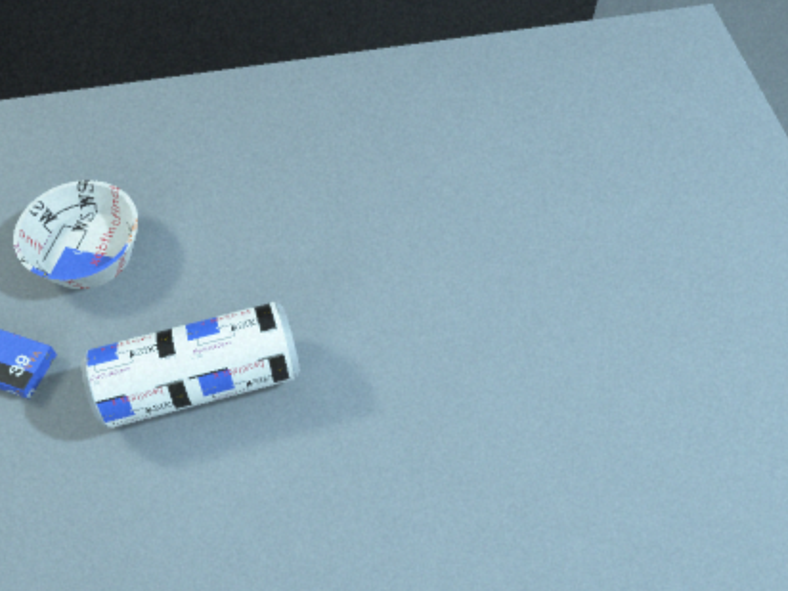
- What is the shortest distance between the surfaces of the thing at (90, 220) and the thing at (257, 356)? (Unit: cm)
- 6.4 cm
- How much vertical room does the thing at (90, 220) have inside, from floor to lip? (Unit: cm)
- 2.2 cm
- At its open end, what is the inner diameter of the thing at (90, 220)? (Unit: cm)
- 8.4 cm
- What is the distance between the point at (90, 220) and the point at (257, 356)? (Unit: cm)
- 20.7 cm
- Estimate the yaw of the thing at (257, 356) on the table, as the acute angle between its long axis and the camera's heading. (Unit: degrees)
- 70 deg
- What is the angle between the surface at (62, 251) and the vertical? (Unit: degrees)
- 90 deg
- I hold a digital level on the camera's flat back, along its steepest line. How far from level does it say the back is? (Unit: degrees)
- 34 deg
